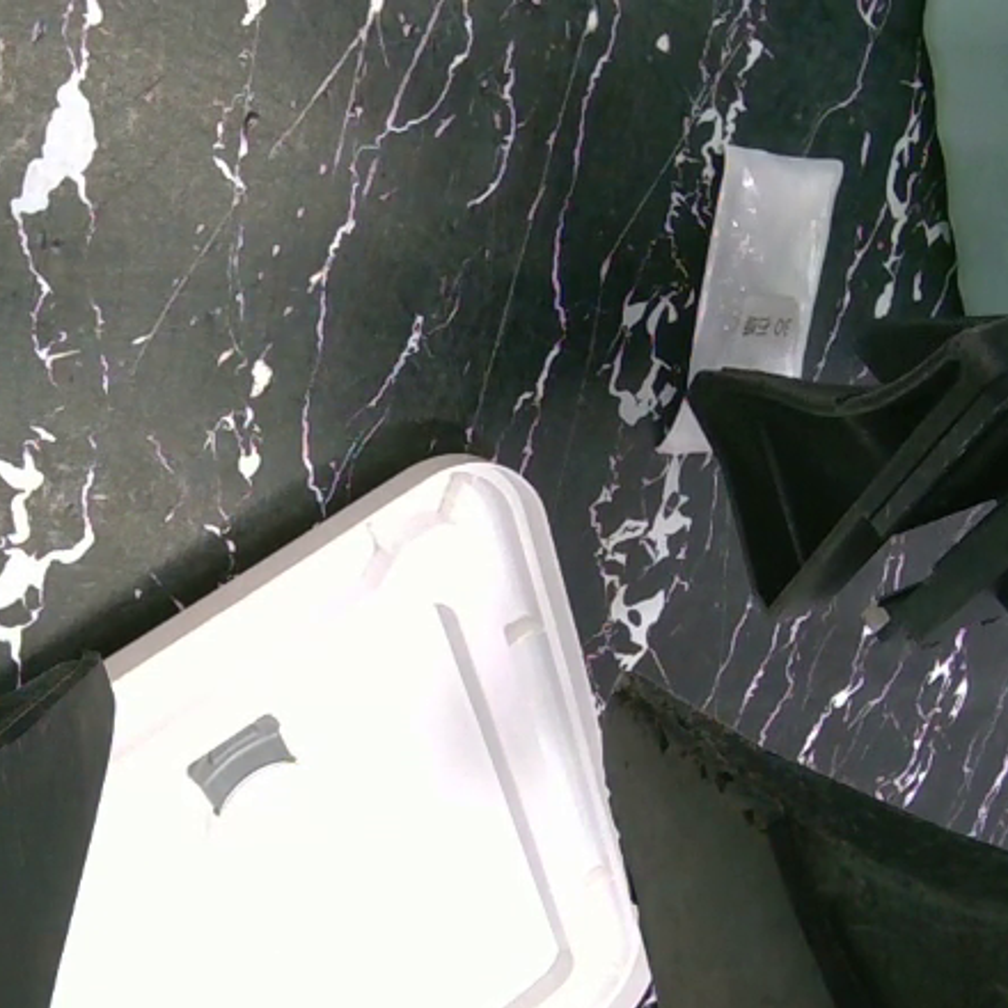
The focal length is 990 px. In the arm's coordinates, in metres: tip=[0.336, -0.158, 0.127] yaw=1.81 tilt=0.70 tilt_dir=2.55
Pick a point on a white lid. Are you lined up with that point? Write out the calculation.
White lid: pixel (344, 928)
Where the gripper would land, going straight down: (110, 469)
Gap right in the picture ≈ 0.060 m
Gap up in the picture ≈ -0.174 m
Picture right, in the arm's axes = (cos(yaw), sin(yaw)) = (cos(1.81), sin(1.81)) = (-0.237, 0.972)
Picture up, in the arm's axes = (-sin(yaw), cos(yaw)) = (-0.972, -0.237)
Move = gap right × picture right + gap up × picture up = 0.060 × (-0.237, 0.972) + (-0.174) × (-0.972, -0.237) = (0.155, 0.100) m
Target = tip + move = (0.336, -0.158) + (0.155, 0.100) = (0.491, -0.058) m
Length of the move = √(0.155² + 0.100²) = 0.184 m
Lined up (within 0.02 m)? 0.184 ≥ 0.02, so no
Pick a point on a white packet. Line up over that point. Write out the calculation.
White packet: pixel (777, 189)
Where the gripper would land, going straight down: (110, 469)
Gap right in the picture ≈ 0.221 m
Gap up in the picture ≈ 0.055 m
Picture right, in the arm's axes = (cos(yaw), sin(yaw)) = (cos(1.81), sin(1.81)) = (-0.237, 0.972)
Picture up, in the arm's axes = (-sin(yaw), cos(yaw)) = (-0.972, -0.237)
Move = gap right × picture right + gap up × picture up = 0.221 × (-0.237, 0.972) + 0.055 × (-0.972, -0.237) = (-0.106, 0.202) m
Target = tip + move = (0.336, -0.158) + (-0.106, 0.202) = (0.230, 0.044) m
Length of the move = √((-0.106)² + 0.202²) = 0.228 m
Lined up before moving (within 0.02 m)? 0.228 ≥ 0.02, so no
